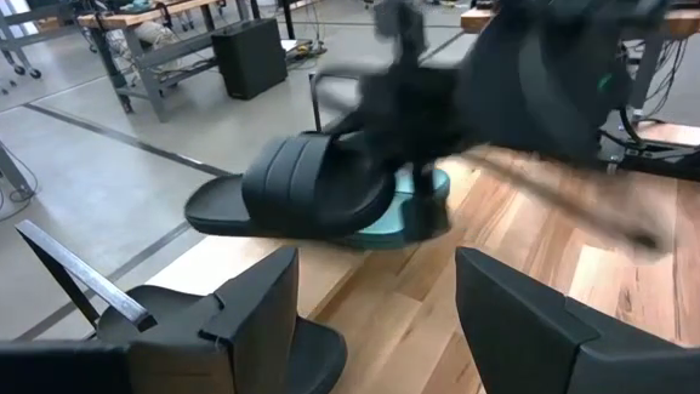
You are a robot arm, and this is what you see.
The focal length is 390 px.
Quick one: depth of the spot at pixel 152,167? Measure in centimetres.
roughly 277 cm
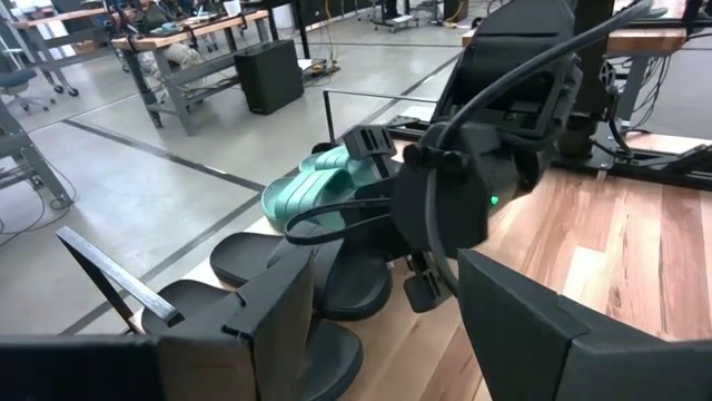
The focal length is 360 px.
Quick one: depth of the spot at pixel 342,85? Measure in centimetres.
roughly 416 cm
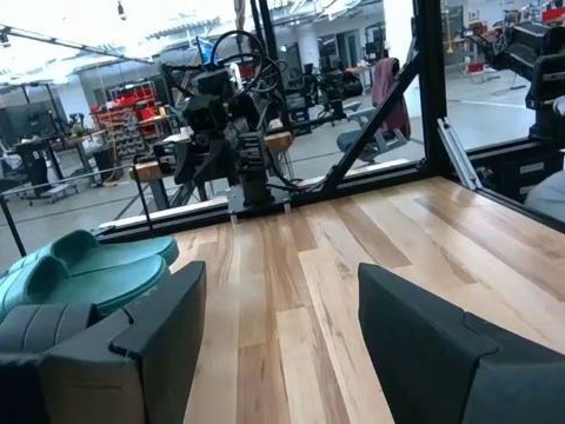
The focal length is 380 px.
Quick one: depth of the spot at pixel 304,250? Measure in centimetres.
roughly 60 cm
